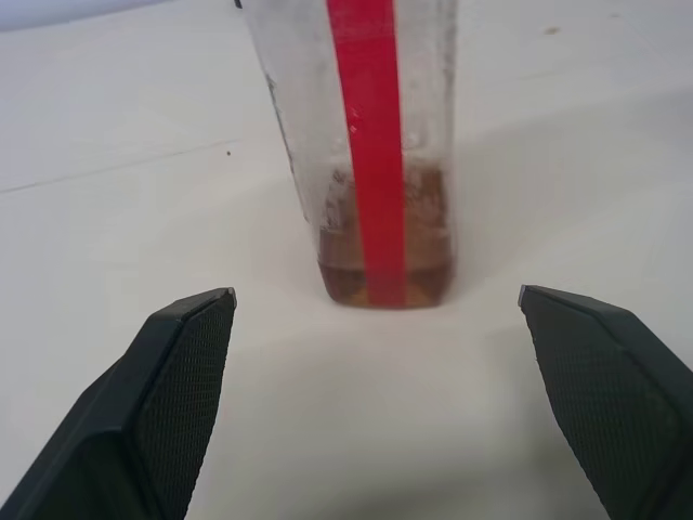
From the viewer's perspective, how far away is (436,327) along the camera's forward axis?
134 mm

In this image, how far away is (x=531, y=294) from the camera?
96 mm

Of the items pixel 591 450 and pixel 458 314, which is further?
pixel 458 314

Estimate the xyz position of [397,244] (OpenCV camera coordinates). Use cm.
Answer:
(1.6, -0.6, 12.7)

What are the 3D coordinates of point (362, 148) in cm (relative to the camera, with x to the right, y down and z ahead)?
(0.4, -2.9, 11.0)

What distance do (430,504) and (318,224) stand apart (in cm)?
7.9

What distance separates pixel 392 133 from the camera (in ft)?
0.35

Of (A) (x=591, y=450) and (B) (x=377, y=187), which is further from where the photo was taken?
(B) (x=377, y=187)

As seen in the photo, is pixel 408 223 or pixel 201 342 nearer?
pixel 201 342

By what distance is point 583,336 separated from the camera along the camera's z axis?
77 mm

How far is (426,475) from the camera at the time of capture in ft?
0.33

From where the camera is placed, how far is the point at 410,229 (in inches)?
4.88

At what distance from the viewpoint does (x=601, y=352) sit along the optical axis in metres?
0.07

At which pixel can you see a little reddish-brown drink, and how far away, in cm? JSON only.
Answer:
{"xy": [378, 277], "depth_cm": 13.6}

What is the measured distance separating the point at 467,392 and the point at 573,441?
34 millimetres

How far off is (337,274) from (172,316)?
0.07 metres

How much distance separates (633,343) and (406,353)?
2.69 inches

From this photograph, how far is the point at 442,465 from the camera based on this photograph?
3.96 inches
